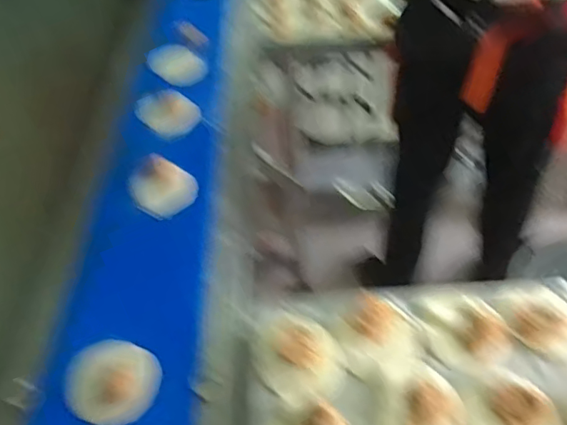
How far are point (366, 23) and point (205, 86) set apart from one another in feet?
1.593

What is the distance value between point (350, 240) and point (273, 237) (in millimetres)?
280

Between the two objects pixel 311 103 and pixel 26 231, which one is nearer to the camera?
pixel 26 231

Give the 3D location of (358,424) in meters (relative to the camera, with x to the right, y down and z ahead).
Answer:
(0.078, 0.221, 0.561)

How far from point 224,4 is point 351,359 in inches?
41.87

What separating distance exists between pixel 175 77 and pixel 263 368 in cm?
70.3

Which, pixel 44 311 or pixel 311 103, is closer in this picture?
pixel 44 311

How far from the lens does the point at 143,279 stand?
0.956 m

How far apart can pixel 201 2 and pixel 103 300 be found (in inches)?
34.53

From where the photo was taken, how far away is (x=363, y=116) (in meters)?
2.456

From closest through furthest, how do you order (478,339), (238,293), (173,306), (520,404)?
(520,404), (478,339), (238,293), (173,306)

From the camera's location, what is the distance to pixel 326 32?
138.5 cm

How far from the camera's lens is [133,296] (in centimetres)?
93.7

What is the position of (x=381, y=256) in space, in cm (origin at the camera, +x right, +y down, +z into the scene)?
(32.3, 14.5, 180.5)

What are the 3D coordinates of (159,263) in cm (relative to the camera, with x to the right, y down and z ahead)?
(-22.6, 9.3, 97.3)

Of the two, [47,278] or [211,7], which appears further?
[211,7]

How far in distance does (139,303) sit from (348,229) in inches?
39.01

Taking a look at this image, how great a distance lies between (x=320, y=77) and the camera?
252.4 centimetres

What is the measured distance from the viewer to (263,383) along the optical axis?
59.1 centimetres

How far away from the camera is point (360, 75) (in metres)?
2.300

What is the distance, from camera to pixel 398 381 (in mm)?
588

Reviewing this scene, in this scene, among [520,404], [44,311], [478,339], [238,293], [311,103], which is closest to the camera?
[520,404]

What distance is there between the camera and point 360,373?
1.967ft
